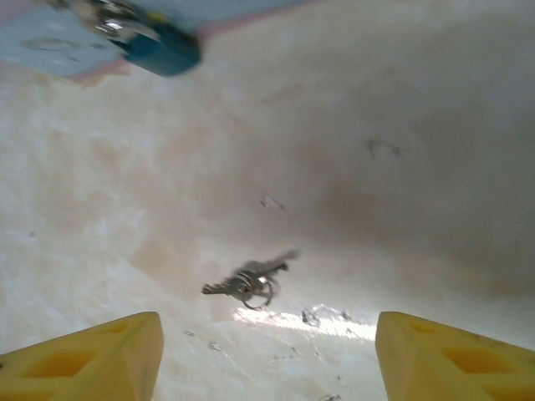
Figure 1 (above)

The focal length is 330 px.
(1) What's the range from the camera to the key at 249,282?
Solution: 15.4 cm
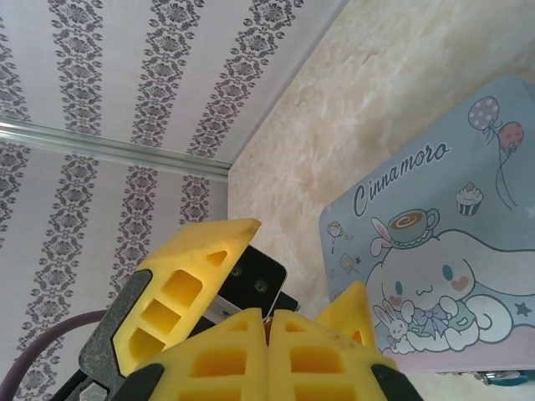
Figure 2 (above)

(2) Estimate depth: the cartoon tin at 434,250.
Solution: 17.9 cm
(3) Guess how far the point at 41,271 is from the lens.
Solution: 63.8 cm
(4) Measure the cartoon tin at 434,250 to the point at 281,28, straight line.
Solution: 46.1 cm
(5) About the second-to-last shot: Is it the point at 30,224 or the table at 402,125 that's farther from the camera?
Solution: the point at 30,224
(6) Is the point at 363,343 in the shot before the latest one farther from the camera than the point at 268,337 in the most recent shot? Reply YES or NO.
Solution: YES
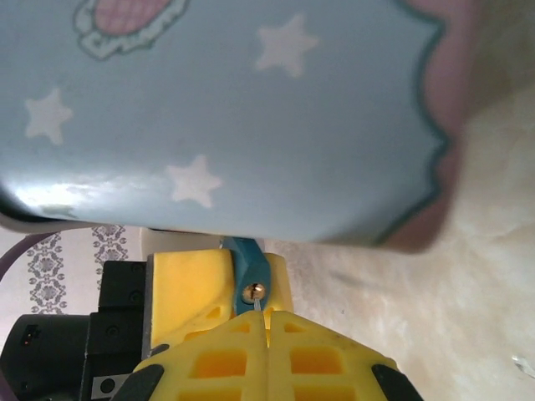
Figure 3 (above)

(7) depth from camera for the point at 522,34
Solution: 9.9 cm
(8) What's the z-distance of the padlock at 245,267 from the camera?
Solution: 10.3 cm
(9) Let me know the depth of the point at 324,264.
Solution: 31.9 cm
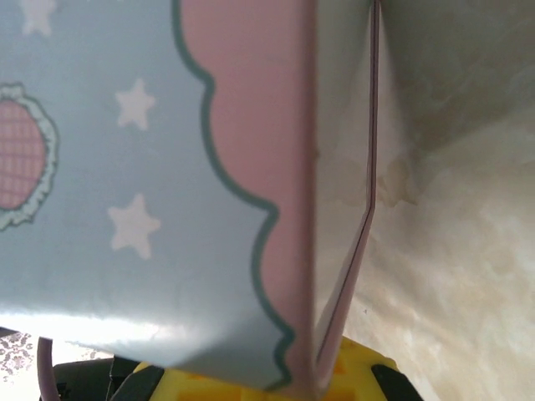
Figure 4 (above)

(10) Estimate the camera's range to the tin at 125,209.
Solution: 5.6 cm
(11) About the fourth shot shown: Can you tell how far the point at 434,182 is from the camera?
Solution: 15.3 cm
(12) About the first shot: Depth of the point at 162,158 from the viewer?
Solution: 17.1 cm
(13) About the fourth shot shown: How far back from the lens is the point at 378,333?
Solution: 24.9 cm
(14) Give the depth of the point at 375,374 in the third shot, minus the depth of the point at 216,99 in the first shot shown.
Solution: -9.4 cm
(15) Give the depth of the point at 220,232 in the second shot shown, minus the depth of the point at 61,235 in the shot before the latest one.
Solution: -60.7 cm
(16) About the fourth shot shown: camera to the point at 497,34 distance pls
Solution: 10.7 cm
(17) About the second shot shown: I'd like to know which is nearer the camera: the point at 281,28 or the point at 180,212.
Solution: the point at 281,28
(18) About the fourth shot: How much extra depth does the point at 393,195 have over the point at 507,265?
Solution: 7.7 cm
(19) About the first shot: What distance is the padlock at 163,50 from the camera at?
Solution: 13.8 cm
